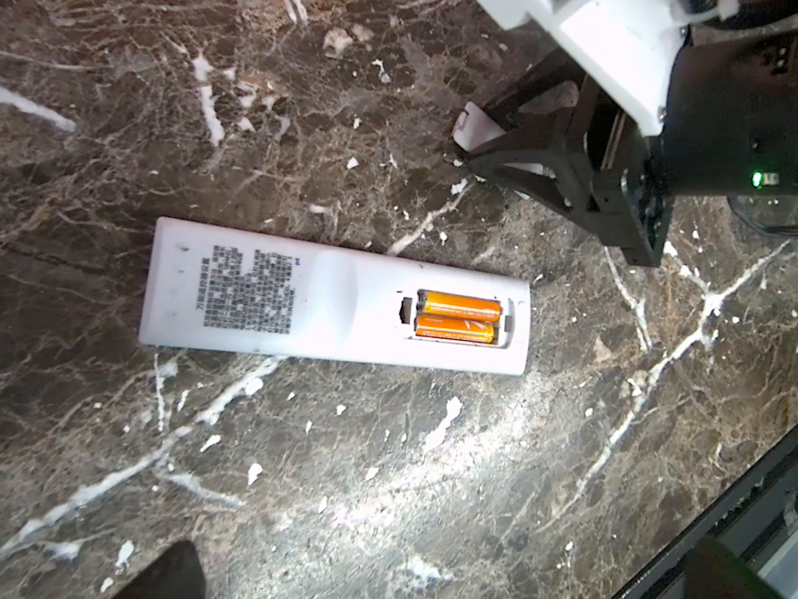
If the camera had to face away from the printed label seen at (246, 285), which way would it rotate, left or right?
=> right
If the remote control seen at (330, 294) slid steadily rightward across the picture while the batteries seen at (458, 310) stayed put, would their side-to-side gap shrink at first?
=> yes
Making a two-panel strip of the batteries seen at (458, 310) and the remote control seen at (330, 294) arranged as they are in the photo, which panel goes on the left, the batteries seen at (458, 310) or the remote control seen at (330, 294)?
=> the remote control
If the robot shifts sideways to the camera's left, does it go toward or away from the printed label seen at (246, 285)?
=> toward
